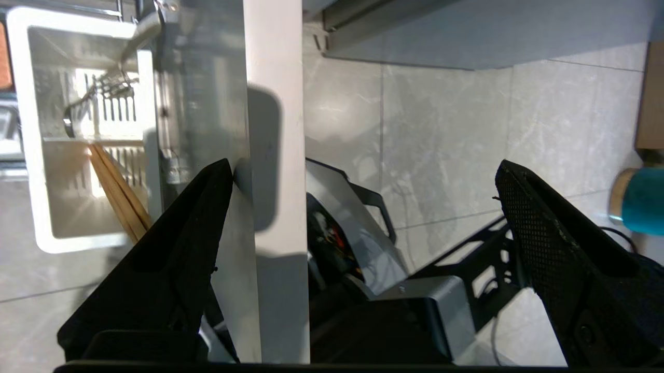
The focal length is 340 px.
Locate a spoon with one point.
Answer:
[68,122]

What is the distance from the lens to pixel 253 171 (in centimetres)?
10.5

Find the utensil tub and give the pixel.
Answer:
[31, 156]

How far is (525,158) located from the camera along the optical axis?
1.441 metres

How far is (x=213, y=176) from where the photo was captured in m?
0.113
